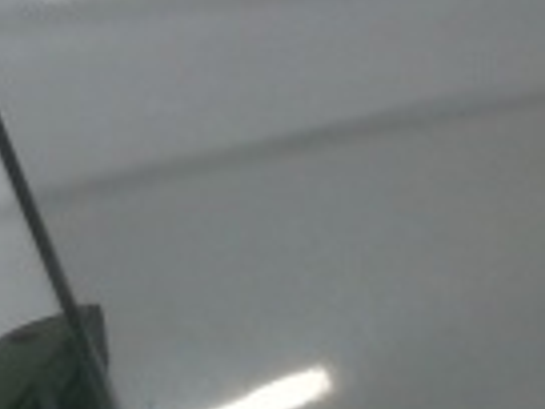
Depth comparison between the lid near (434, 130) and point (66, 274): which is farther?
lid near (434, 130)

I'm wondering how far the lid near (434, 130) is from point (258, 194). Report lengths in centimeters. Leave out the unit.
4.8

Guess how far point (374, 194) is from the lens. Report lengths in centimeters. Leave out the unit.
17.7

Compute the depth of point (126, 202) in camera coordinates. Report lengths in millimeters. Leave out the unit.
161

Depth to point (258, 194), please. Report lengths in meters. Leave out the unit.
0.170

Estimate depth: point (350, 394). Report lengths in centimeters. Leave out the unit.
13.8

